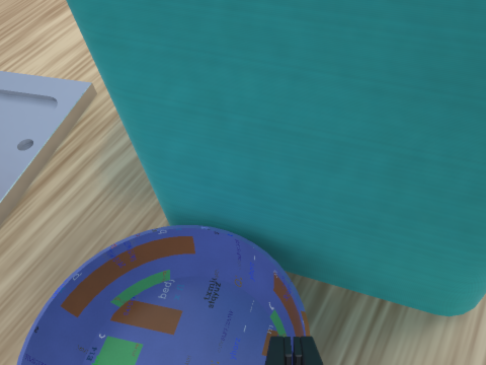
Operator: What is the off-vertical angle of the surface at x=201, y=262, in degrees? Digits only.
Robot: 26
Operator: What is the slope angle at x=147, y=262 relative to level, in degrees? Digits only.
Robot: 69
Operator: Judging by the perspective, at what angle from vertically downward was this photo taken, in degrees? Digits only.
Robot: 39
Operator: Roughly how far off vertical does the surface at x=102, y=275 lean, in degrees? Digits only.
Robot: 13
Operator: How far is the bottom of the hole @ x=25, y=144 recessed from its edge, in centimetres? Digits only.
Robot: 0.4
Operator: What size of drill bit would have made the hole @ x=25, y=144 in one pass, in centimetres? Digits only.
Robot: 1.1
